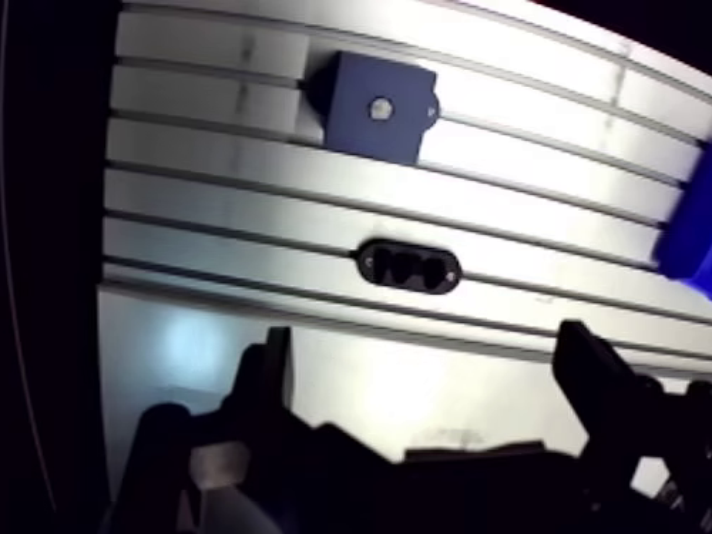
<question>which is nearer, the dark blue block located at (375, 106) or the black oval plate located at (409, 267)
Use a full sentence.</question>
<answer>Of the dark blue block located at (375, 106) and the black oval plate located at (409, 267), the lower depth value goes to the dark blue block.</answer>
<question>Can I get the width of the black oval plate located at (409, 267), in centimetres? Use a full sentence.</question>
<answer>The estimated width of the black oval plate located at (409, 267) is 4 cm.</answer>
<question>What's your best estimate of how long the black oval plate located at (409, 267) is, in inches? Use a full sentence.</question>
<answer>The span of the black oval plate located at (409, 267) along its longest direction is 4 in.</answer>
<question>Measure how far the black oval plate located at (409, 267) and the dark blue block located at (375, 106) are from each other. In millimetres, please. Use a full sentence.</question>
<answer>The actual distance between the black oval plate located at (409, 267) and the dark blue block located at (375, 106) is close to 173 mm.</answer>
